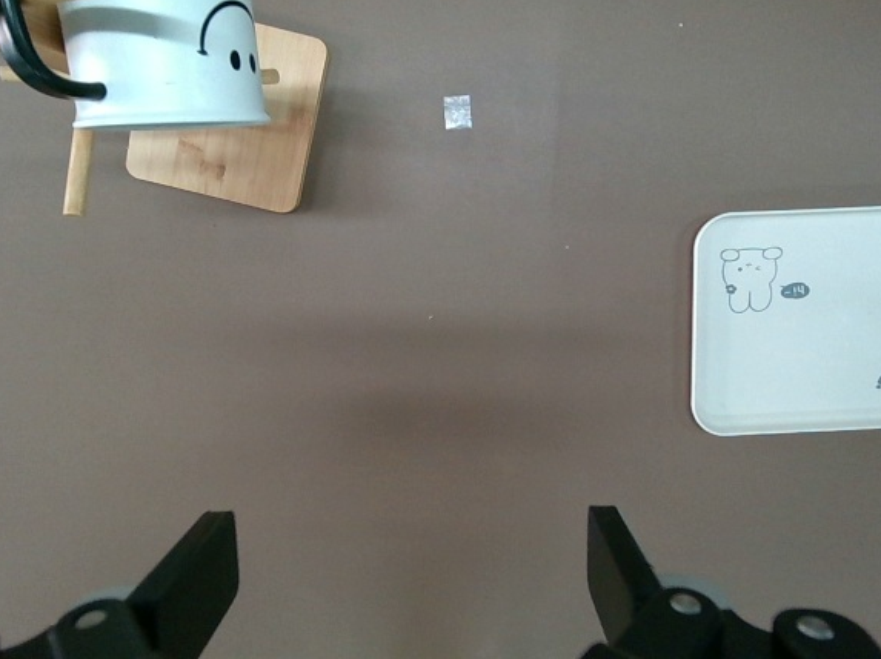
<question>Which direction and how far sideways to align the fingertips with the small white mug? (Unit: cm) A rough figure will do. Just the number. Count right as positive.</question>
<answer>-11</answer>
<question>What is the up/down distance the TCP must travel in the tool frame to align with the small white mug? (Unit: cm) A rough figure will do. Just the number. Positive means down.</question>
<answer>-16</answer>
<question>fingertips to the small white mug, forward component along the gripper's pointing direction only? (Unit: cm) A rough figure will do. Just the number.</question>
<answer>10</answer>
